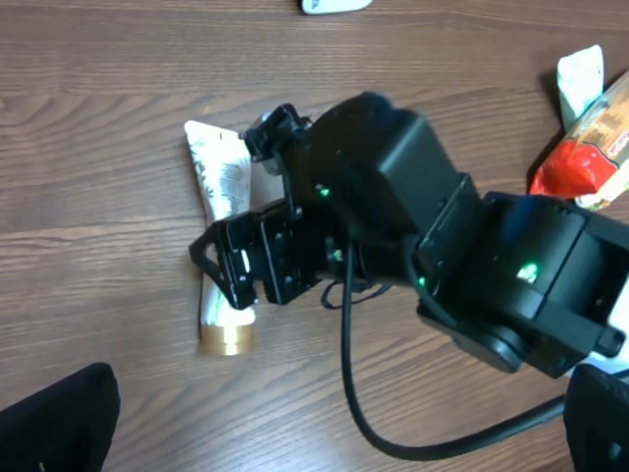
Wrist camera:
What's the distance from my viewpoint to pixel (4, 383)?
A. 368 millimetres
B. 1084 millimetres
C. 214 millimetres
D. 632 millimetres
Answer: A.
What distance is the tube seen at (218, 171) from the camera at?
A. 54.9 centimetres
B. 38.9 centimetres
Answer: B.
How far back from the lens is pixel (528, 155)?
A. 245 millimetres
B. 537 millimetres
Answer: B.
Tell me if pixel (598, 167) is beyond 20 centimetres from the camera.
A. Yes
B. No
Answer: A.
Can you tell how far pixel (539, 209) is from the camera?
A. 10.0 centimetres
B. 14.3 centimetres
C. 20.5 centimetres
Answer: C.
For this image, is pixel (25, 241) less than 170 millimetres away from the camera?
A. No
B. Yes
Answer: A.
